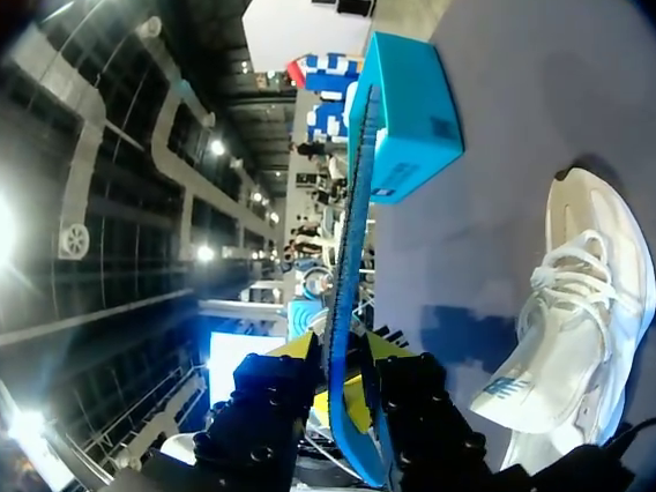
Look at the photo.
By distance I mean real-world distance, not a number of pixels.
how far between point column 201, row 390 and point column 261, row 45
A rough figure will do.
9.5 m.
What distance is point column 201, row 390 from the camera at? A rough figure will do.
5.9 m.
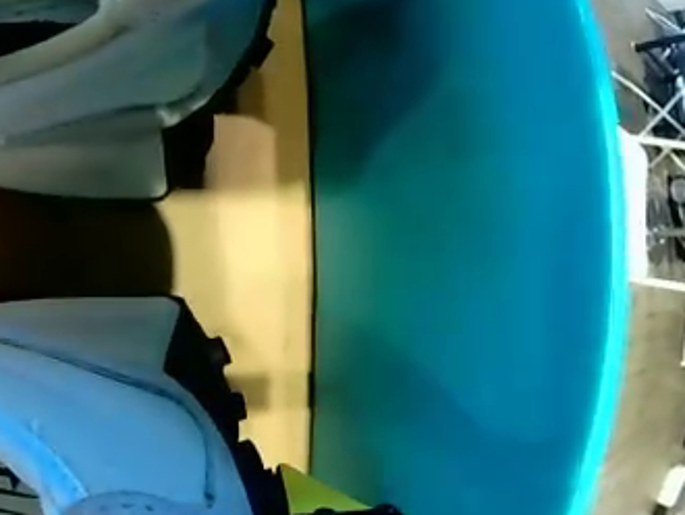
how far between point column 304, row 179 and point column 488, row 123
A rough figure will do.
0.1 m.
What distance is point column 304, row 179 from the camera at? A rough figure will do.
0.2 m.
